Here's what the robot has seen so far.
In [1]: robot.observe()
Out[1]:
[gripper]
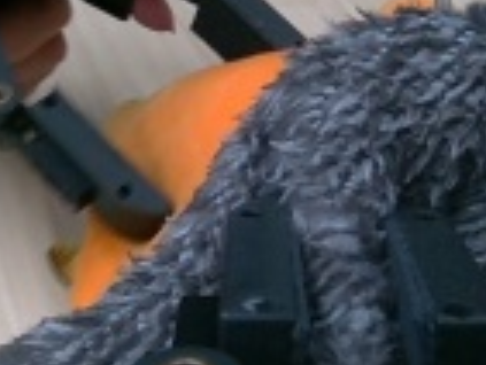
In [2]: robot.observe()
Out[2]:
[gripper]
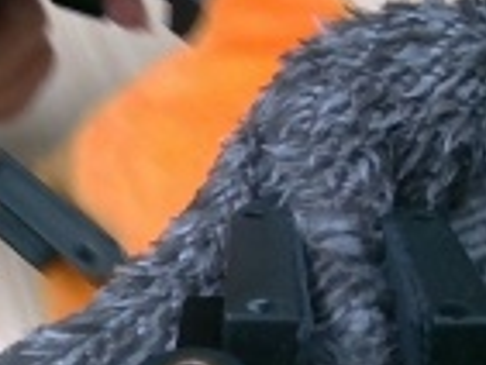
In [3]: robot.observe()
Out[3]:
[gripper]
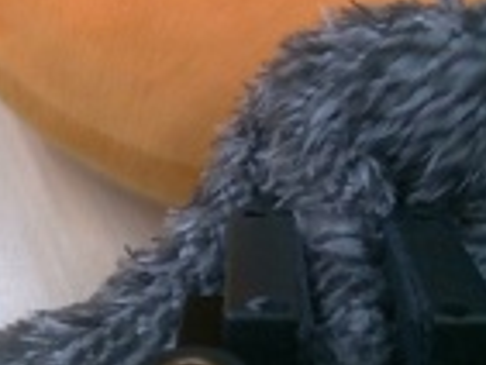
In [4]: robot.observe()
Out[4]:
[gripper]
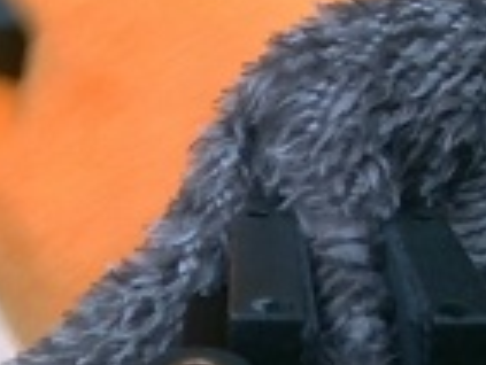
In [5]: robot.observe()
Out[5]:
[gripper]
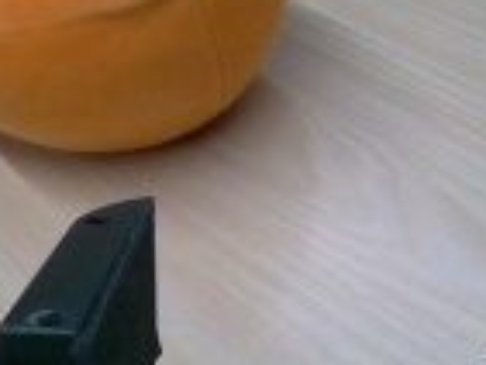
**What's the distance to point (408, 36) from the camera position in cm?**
29.5 centimetres

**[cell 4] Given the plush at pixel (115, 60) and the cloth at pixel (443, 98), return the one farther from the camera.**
the plush

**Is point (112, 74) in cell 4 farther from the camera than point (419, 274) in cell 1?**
yes

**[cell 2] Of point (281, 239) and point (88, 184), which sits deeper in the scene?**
point (88, 184)

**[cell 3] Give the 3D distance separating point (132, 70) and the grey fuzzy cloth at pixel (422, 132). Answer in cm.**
5.5 centimetres

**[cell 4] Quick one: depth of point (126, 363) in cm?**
8.2 centimetres

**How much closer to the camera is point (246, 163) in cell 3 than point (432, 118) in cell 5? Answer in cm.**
16.3 centimetres

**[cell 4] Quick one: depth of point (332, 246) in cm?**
8.5 centimetres

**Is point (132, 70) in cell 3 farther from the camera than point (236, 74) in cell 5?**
no

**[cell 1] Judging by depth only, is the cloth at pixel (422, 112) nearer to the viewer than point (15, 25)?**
yes

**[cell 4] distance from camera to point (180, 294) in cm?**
8.5 centimetres

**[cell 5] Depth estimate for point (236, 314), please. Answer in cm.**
20.8 centimetres

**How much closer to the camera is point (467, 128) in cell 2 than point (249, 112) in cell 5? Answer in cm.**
18.6 centimetres

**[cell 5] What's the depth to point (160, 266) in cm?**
22.5 centimetres

